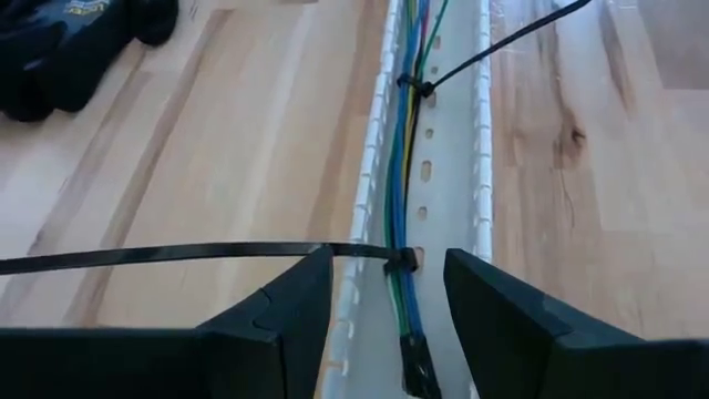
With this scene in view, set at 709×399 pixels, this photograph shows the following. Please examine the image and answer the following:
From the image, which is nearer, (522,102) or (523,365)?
(523,365)

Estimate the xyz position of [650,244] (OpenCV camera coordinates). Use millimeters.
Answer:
(139, 20, 168)

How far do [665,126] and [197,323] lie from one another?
270mm

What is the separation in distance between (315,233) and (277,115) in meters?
0.09

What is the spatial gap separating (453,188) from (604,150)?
0.08 metres

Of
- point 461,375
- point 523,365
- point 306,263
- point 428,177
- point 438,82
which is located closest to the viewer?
point 523,365

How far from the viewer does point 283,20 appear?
0.28m

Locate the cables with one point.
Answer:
(401, 166)

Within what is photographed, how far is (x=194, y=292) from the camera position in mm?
190

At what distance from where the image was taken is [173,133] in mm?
243

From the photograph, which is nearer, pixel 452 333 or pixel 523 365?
pixel 523 365

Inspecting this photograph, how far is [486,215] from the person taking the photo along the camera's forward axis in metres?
0.18

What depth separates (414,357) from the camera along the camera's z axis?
0.514ft

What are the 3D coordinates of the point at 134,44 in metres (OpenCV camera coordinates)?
(-0.183, -0.130, 0.291)

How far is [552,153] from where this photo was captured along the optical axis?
196mm

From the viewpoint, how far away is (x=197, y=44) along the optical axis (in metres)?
0.28

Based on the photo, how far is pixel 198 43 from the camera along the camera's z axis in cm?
28.2

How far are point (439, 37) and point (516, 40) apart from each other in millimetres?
51
